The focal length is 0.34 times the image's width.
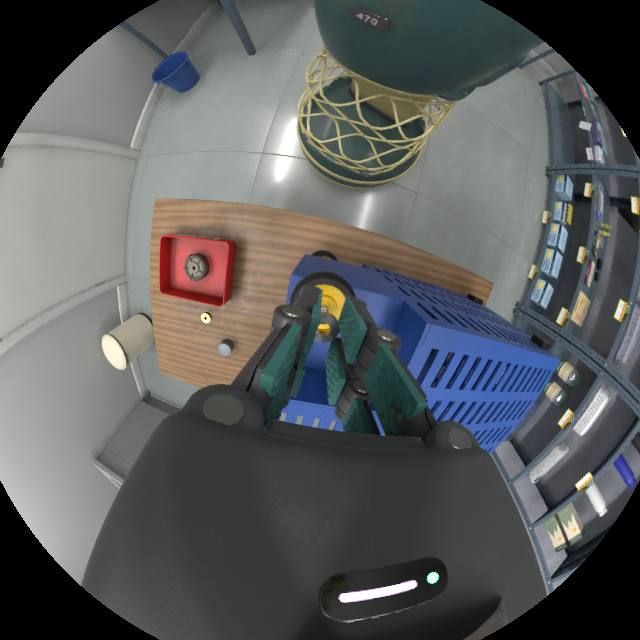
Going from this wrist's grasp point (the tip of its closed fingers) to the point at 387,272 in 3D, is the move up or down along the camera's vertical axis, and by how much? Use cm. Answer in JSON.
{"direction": "up", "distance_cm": 10.0}

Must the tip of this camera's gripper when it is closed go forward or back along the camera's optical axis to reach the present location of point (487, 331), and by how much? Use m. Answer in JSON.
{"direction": "forward", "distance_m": 0.054}

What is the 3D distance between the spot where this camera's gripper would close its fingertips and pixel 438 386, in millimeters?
131

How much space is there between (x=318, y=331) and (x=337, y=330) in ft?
0.04

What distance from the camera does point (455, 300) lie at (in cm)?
30.7

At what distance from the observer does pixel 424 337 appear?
0.15 m

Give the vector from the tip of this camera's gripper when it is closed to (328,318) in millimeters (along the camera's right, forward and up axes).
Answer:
(3, 10, 13)

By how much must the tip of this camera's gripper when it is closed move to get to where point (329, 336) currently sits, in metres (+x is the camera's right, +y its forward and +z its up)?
(0.004, 0.015, 0.001)

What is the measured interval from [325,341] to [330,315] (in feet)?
0.06

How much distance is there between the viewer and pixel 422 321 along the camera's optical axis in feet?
0.52

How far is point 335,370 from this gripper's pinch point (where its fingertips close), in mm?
21

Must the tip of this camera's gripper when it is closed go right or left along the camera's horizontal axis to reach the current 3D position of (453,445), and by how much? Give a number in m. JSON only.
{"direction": "right", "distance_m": 0.030}

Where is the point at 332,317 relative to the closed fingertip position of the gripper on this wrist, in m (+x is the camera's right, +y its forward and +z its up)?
(0.005, 0.010, 0.013)

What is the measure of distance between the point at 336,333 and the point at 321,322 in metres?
0.01

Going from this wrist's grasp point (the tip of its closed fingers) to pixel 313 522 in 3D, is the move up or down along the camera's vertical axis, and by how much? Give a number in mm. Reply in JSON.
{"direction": "down", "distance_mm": 15}

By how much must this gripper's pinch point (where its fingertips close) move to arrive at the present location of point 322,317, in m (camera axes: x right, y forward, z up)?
(-0.001, 0.009, 0.013)

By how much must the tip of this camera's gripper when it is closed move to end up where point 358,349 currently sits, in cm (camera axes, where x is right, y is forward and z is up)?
(1.5, -3.0, -0.2)

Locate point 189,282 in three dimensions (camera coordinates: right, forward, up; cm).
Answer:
(-29.2, 41.7, 8.4)

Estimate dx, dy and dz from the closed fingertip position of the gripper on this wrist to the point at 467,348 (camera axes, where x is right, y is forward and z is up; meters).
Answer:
(0.129, 0.031, -0.014)

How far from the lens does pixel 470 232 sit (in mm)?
951
